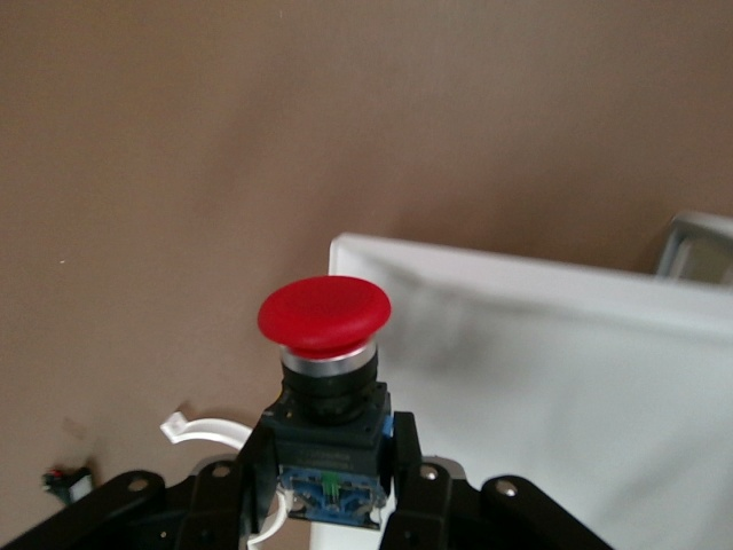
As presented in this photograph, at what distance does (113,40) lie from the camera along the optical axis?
0.364 metres

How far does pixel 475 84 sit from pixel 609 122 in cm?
10.2

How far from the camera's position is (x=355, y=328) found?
122 millimetres

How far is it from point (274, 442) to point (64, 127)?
1.320 ft

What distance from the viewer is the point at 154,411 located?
19.61 inches

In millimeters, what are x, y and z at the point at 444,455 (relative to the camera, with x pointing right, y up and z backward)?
(37, -88, -218)

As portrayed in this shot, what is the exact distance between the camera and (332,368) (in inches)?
4.89

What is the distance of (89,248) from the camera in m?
0.438

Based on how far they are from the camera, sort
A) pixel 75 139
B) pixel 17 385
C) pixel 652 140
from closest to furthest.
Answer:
pixel 652 140, pixel 75 139, pixel 17 385

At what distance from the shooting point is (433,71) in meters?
0.331

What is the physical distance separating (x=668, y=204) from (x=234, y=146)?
0.350m

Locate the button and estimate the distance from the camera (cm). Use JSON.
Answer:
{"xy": [324, 316], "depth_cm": 12.3}

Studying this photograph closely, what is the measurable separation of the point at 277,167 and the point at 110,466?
44.0cm

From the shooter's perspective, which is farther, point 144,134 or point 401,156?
point 144,134

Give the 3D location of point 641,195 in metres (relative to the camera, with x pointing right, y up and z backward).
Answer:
(0.208, 0.062, -0.335)

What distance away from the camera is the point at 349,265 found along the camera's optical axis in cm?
22.0

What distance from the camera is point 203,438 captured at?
0.496 m

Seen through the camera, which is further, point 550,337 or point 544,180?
point 544,180
